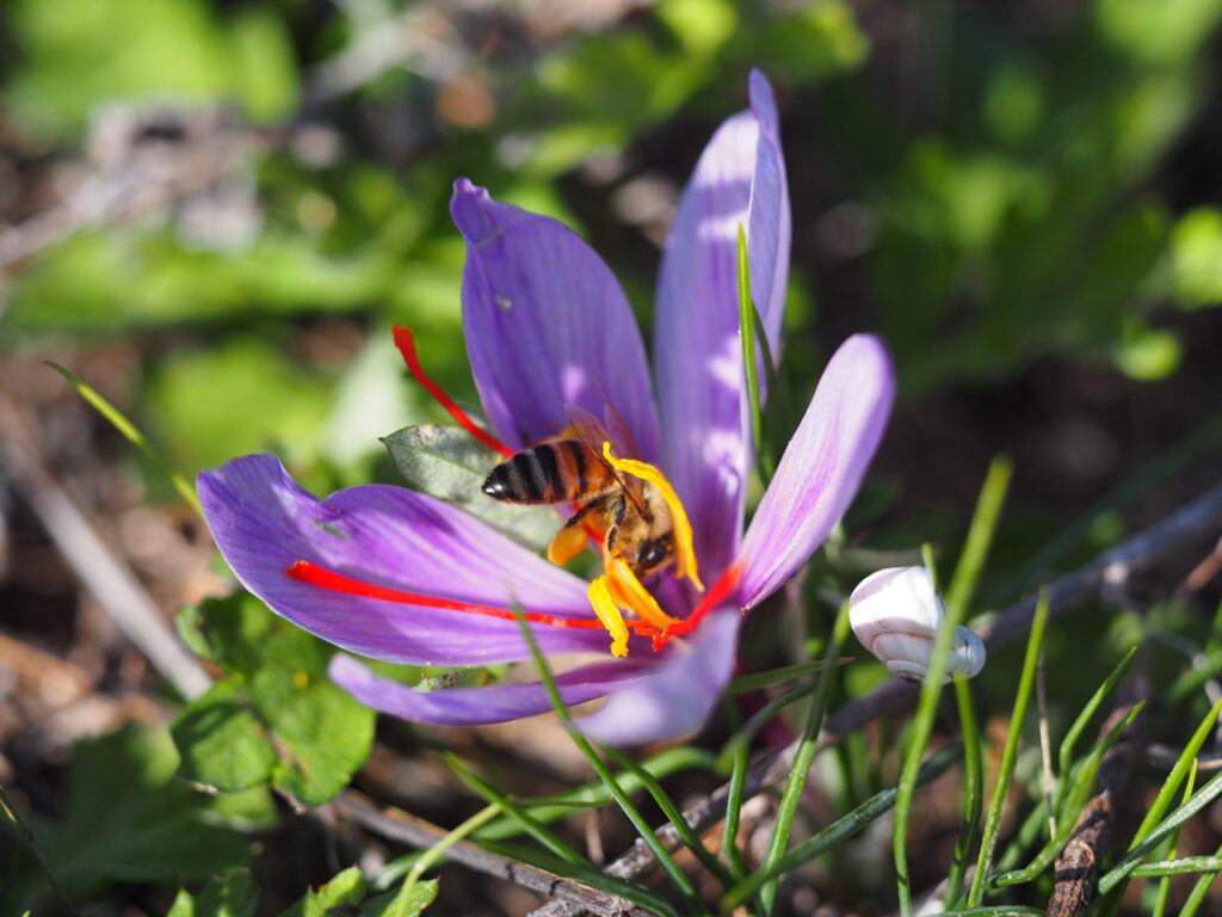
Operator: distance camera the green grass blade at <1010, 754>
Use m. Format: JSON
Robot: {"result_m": 0.099}
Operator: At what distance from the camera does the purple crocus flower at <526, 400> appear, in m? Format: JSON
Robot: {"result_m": 0.121}
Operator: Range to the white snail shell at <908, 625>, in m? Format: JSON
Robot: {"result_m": 0.102}
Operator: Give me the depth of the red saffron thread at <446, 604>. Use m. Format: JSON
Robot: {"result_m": 0.113}
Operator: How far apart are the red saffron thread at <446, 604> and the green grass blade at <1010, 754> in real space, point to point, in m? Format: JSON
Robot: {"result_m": 0.038}
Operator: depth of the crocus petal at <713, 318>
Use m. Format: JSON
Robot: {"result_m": 0.121}
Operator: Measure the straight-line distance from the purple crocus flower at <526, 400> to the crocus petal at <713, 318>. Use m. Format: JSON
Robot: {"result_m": 0.015}
